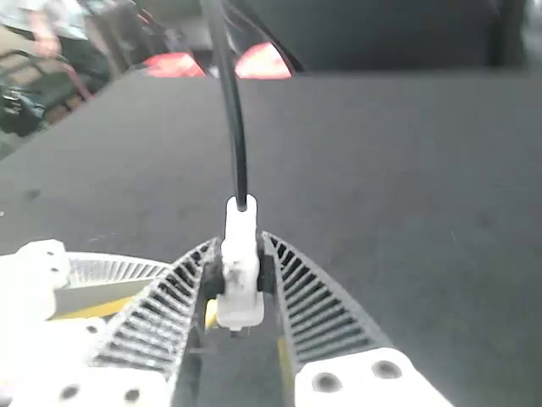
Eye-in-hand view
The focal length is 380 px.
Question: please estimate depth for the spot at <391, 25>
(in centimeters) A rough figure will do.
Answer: 52 cm

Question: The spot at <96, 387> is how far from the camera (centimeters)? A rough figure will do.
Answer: 7 cm

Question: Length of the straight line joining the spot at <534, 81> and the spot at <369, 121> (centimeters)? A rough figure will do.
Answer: 16 cm

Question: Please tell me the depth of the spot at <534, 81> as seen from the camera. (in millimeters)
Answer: 369 mm

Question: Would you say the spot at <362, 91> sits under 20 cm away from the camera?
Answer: No

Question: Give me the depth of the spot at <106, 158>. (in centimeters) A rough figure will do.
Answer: 55 cm

